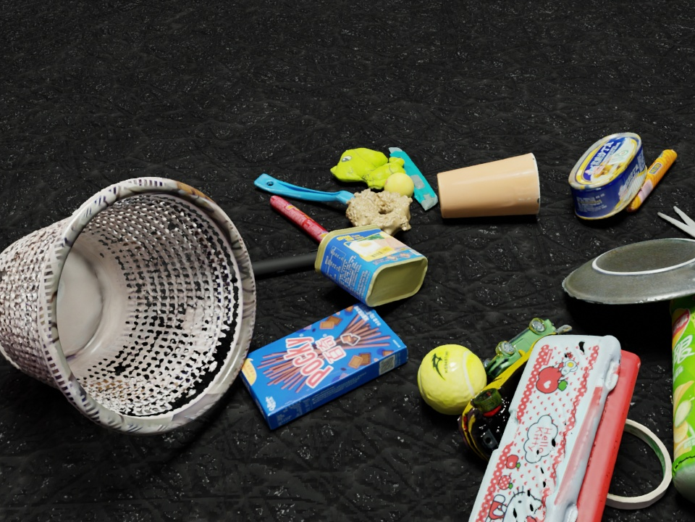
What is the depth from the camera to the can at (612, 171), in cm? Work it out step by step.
Edges: (607, 135), (607, 217)
Actual size across the line of sight ~ 10.6 cm
Size in pixels = 217 - 135 = 82 px
Focal length ~ 660 px
Depth = focal length * actual size / size in pixels = 660 * 10.6 / 82 = 85.3 cm
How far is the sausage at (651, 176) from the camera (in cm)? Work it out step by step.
Edges: (673, 150), (627, 210)
Actual size across the line of sight ~ 10.2 cm
Size in pixels = sqrt((673 - 627)**2 + (210 - 150)**2) = 76 px
Depth = focal length * actual size / size in pixels = 660 * 10.2 / 76 = 88.6 cm
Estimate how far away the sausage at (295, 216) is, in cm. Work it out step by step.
Edges: (271, 196), (324, 237)
Actual size across the line of sight ~ 8.7 cm
Size in pixels = sqrt((324 - 271)**2 + (237 - 196)**2) = 67 px
Depth = focal length * actual size / size in pixels = 660 * 8.7 / 67 = 85.7 cm
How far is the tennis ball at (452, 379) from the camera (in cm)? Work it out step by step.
Edges: (452, 344), (452, 415)
Actual size across the line of sight ~ 6.7 cm
Size in pixels = 415 - 344 = 71 px
Depth = focal length * actual size / size in pixels = 660 * 6.7 / 71 = 62.3 cm
